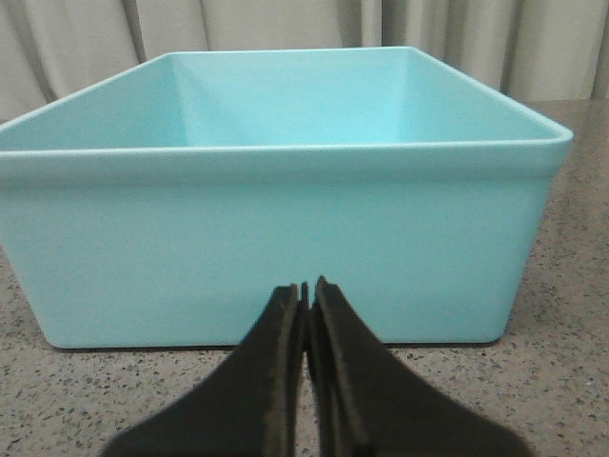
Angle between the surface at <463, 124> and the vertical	4°
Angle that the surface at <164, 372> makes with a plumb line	90°
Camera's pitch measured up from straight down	62°
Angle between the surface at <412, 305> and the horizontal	85°
